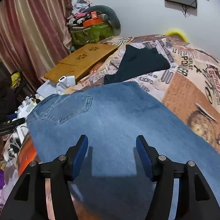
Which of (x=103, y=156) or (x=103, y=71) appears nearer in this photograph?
(x=103, y=156)

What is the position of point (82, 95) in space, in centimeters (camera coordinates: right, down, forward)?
(-6.9, -3.6, 26.1)

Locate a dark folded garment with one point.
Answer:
(138, 62)

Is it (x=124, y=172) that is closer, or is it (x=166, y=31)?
(x=124, y=172)

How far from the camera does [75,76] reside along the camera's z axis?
53.1 centimetres

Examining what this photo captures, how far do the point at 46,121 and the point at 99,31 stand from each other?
59.71 inches

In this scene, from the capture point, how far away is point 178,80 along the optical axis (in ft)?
0.857

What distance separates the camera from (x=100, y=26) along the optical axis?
1.153 m

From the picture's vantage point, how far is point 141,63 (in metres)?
0.399

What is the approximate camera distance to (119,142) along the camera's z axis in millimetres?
152

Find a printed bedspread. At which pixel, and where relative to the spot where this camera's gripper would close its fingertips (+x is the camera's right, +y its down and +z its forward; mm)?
(198, 94), offset (282, -90, 114)

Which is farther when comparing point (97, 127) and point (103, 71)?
point (103, 71)

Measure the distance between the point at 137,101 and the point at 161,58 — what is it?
0.712 ft

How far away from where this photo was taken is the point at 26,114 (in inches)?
21.97

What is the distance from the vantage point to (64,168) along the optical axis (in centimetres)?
6.5

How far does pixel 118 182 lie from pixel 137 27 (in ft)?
5.571

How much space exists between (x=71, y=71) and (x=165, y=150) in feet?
2.010

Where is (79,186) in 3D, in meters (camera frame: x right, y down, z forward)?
(-0.041, 0.100, 0.107)

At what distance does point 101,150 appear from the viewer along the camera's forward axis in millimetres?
143

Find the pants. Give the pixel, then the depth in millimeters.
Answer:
(114, 128), 170 millimeters
